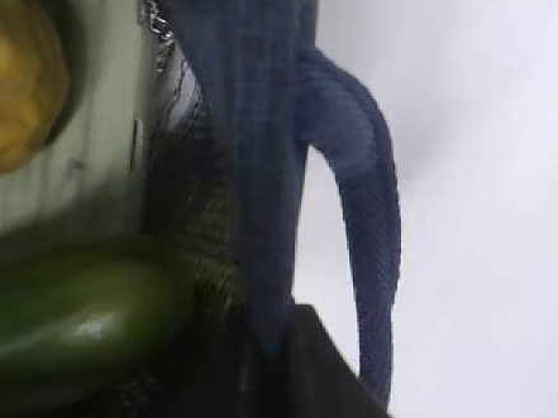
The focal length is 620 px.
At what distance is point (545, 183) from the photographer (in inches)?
12.37

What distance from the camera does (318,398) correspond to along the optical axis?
84 millimetres

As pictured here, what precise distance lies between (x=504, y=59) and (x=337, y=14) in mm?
86

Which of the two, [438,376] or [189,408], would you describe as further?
[438,376]

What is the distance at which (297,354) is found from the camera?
0.315 feet

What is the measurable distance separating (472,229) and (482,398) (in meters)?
0.09

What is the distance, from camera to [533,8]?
306mm

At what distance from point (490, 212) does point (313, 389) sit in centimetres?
24.8

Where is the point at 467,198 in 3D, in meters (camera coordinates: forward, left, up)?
(0.310, -0.094, 0.005)

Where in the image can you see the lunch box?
(104,116)

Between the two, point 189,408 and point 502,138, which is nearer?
point 189,408

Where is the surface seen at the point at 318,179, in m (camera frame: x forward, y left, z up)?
(0.296, -0.019, 0.014)

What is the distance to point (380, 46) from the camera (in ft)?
0.97

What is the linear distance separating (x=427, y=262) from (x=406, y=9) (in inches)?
4.83

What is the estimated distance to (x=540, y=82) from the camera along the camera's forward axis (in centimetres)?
30.9

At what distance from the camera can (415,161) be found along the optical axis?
0.30m

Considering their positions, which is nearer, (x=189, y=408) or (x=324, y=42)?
(x=189, y=408)

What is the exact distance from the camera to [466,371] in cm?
31.9
